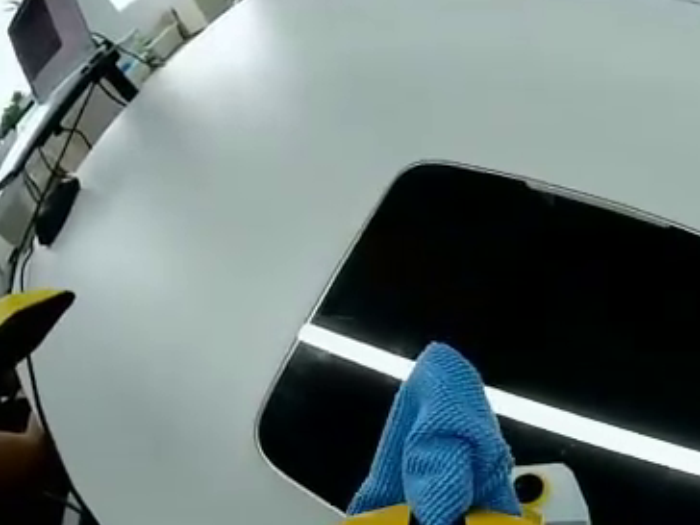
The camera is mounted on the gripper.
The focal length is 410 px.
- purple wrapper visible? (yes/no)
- No.
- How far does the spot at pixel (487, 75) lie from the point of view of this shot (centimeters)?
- Depth: 23.5cm.
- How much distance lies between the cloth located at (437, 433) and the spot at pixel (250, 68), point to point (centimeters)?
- Best guess: 41.3cm.
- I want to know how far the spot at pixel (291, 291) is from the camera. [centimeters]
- Looks like 19.6cm.
